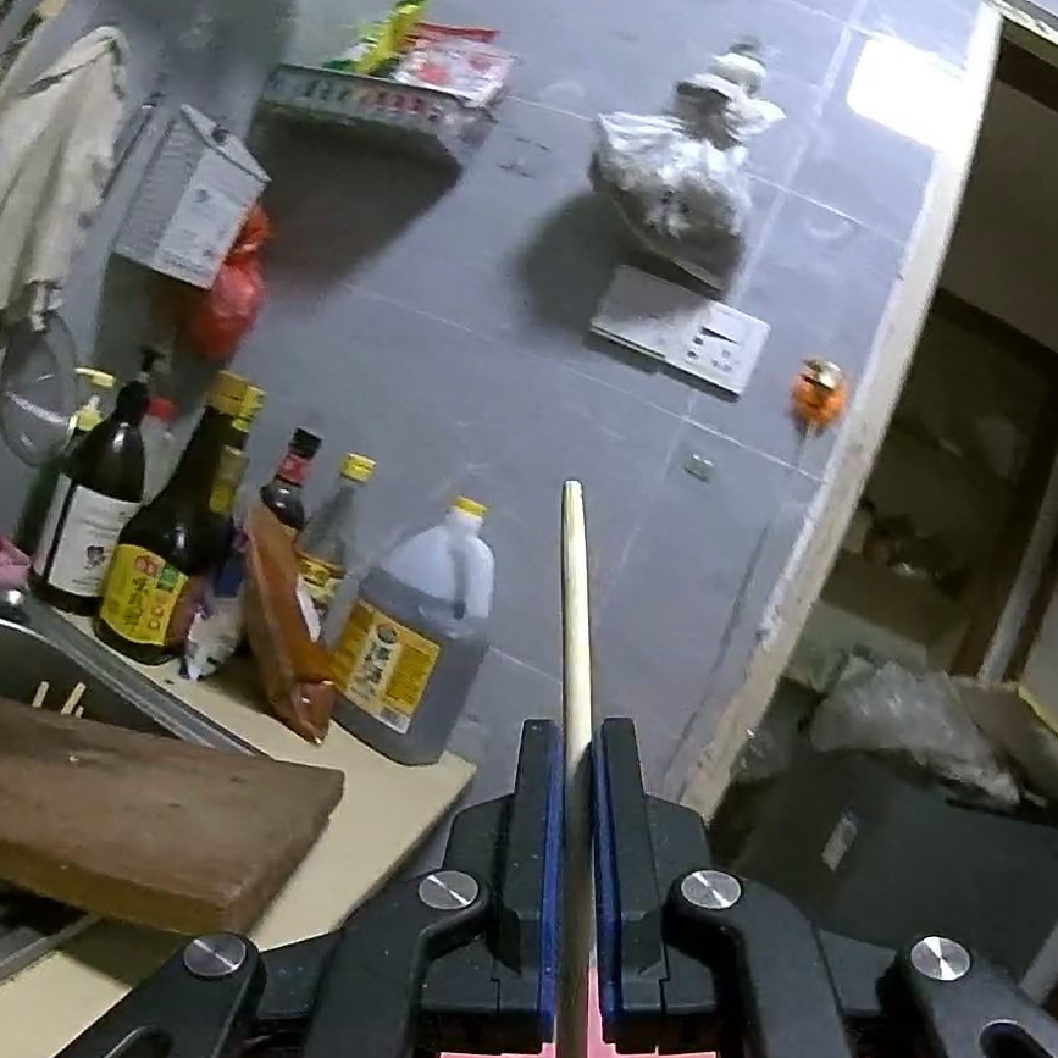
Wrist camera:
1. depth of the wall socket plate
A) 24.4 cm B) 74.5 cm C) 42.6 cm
B
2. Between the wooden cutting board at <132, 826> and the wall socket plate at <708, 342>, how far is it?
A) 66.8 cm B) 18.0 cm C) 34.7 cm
A
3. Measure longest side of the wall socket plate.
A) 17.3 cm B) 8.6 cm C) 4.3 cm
A
